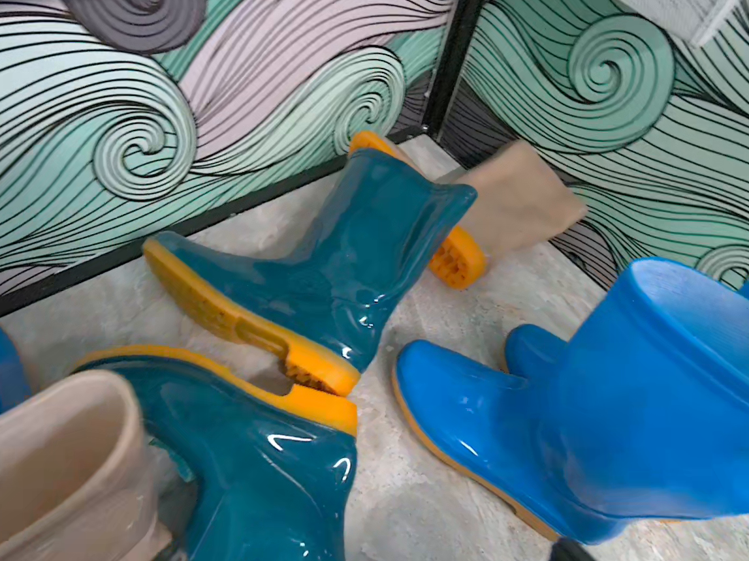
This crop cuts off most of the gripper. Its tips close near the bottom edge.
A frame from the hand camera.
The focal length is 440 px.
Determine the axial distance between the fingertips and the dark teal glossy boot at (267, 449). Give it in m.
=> The dark teal glossy boot at (267, 449): 0.200 meters.
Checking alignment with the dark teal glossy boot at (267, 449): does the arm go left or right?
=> Should be left.
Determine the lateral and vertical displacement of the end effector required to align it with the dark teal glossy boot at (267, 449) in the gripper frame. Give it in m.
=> You'd move 0.081 meters left and 0.165 meters down.
